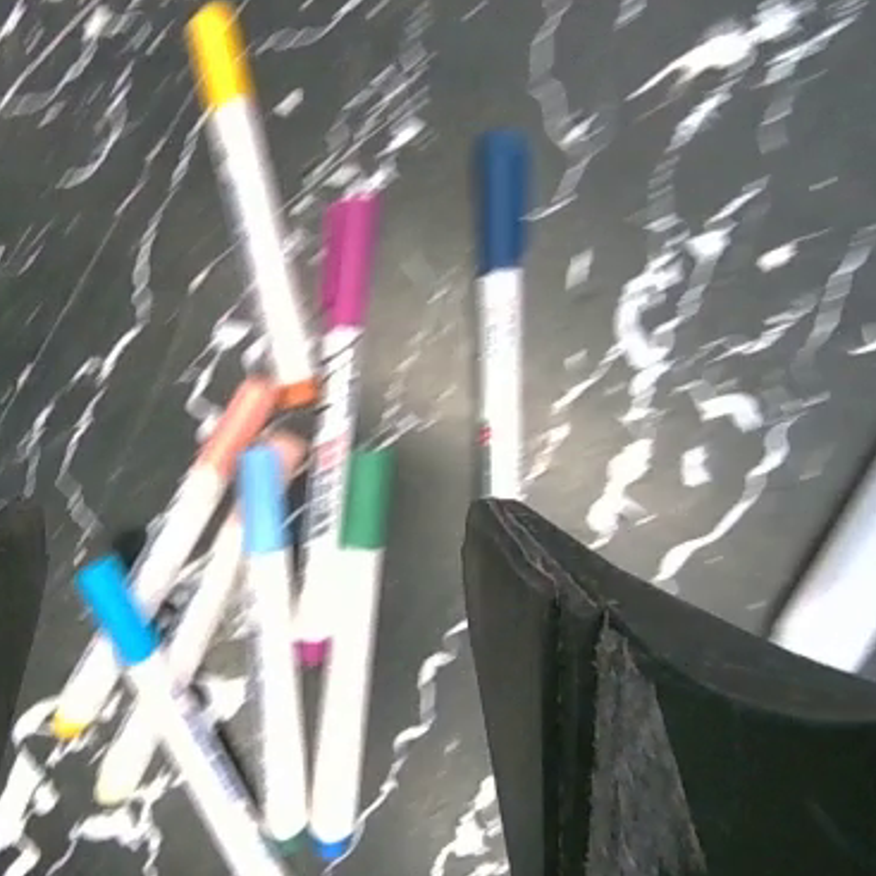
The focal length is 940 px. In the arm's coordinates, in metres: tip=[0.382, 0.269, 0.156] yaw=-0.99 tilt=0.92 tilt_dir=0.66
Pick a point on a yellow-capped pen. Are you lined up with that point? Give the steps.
Yellow-capped pen: pixel (249, 184)
Where the gripper would land if it went straight down: (309, 481)
Gap right in the image ≈ -0.018 m
Gap up in the image ≈ 0.089 m
Image right, in the arm's axes = (cos(yaw), sin(yaw)) = (cos(-0.99), sin(-0.99)) = (0.549, -0.836)
Image up, in the arm's axes = (-sin(yaw), cos(yaw)) = (0.836, 0.549)
Move = gap right · image right + gap up · image up = -0.018 · (0.549, -0.836) + 0.089 · (0.836, 0.549) = (0.065, 0.064) m
New position = tip + move = (0.382, 0.269) + (0.065, 0.064) = (0.447, 0.333) m
Distance to move = √(0.065² + 0.064²) = 0.091 m
Lined up (within 0.02 m)? 0.091 ≥ 0.02, so no
